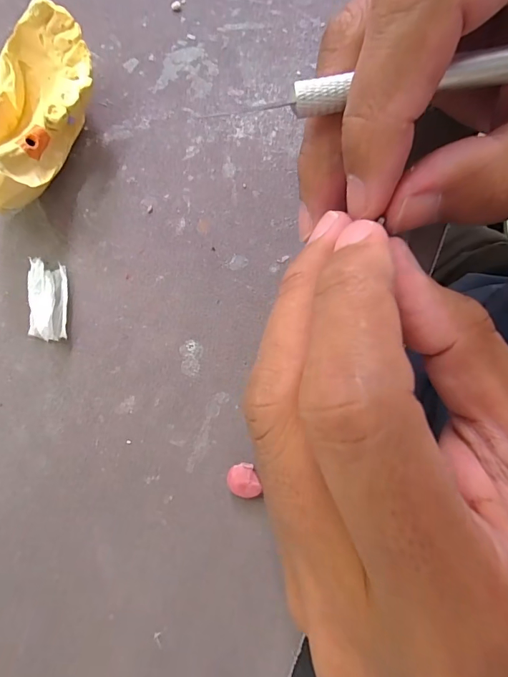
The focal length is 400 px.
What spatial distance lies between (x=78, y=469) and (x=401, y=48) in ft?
0.467

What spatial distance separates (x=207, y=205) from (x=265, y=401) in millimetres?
90

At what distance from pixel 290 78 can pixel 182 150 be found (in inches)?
2.04

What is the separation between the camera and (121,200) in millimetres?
143

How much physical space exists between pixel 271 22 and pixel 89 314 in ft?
0.444

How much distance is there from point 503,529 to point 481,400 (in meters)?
0.028

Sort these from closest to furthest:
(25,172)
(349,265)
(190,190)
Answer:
(349,265) → (25,172) → (190,190)

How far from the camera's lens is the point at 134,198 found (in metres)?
0.143

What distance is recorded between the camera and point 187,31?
15.0 cm

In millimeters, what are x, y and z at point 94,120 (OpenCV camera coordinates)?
(-61, -84, 145)

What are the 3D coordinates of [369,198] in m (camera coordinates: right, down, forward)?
(0.026, -0.033, 0.092)

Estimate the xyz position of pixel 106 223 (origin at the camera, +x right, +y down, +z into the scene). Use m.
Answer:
(-0.054, -0.043, 0.141)

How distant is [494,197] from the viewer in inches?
3.59

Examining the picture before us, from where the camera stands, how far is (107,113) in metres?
0.146

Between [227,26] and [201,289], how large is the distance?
10.8 cm

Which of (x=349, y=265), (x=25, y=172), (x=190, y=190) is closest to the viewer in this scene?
(x=349, y=265)

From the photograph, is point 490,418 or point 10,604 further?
point 10,604

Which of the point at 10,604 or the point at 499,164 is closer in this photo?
the point at 499,164

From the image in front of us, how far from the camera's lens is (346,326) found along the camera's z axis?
6.7 cm

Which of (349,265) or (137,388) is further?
(137,388)

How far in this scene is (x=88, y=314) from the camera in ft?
0.453

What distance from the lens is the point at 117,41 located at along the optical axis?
0.489ft

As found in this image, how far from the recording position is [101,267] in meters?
0.140
